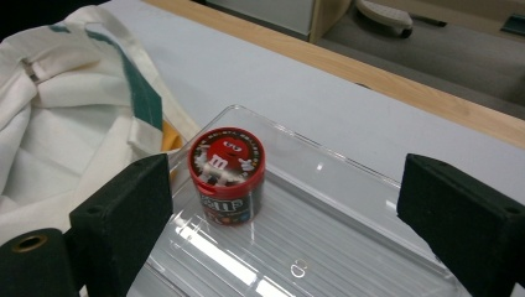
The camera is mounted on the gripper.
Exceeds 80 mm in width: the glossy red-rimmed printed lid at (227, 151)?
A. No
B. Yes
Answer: A. No
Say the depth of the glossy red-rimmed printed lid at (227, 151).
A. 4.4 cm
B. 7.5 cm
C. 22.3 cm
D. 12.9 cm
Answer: C. 22.3 cm
